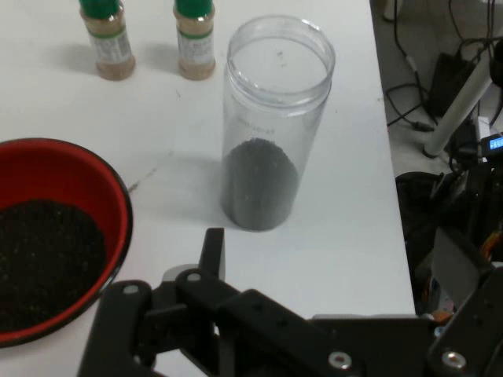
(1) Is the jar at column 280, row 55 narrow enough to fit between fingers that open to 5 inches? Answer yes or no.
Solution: Yes.
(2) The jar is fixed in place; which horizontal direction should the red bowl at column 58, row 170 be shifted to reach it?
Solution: Right.
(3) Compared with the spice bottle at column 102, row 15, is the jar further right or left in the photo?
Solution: Right.
